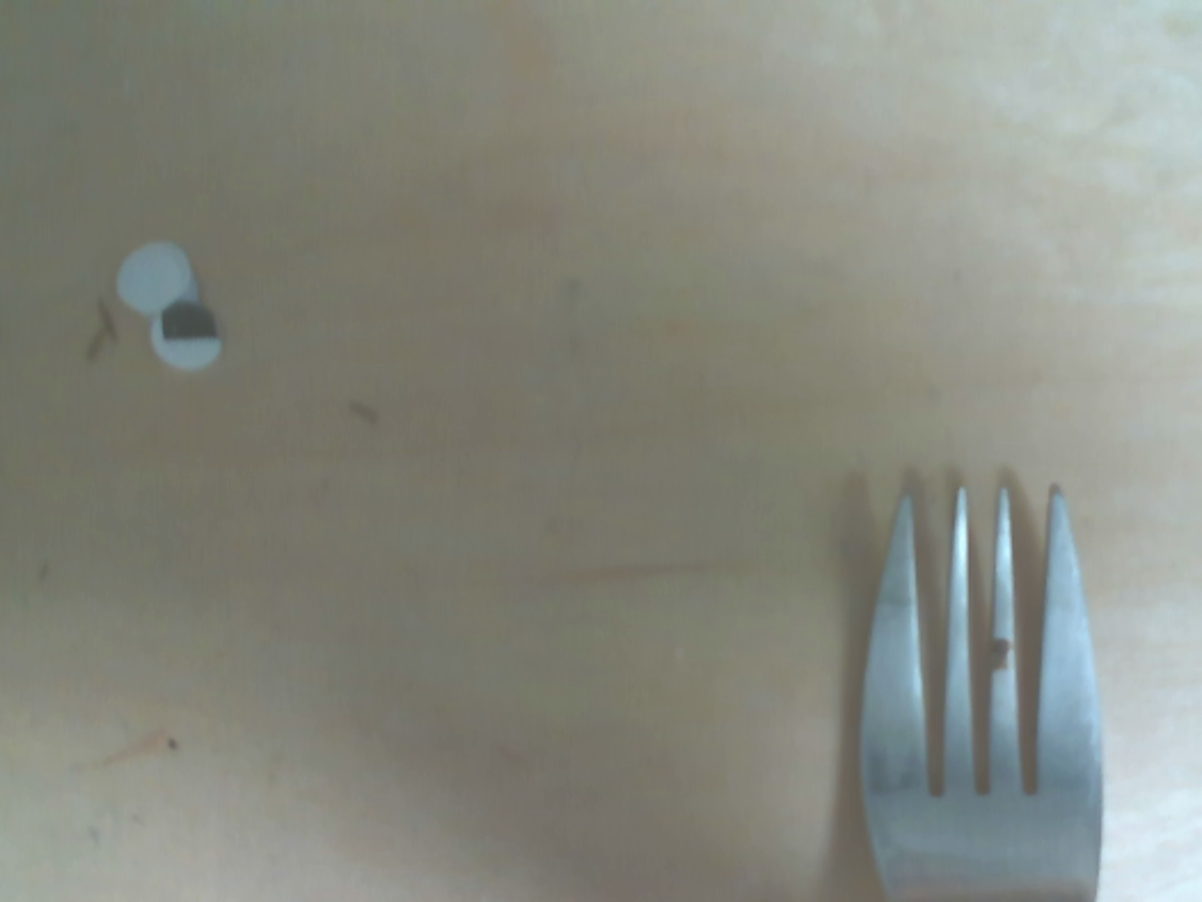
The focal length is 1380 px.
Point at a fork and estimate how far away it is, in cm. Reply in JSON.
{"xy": [990, 875], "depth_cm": 14.4}
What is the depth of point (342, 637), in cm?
15.7
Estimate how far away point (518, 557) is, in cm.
15.7
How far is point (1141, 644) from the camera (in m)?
0.156
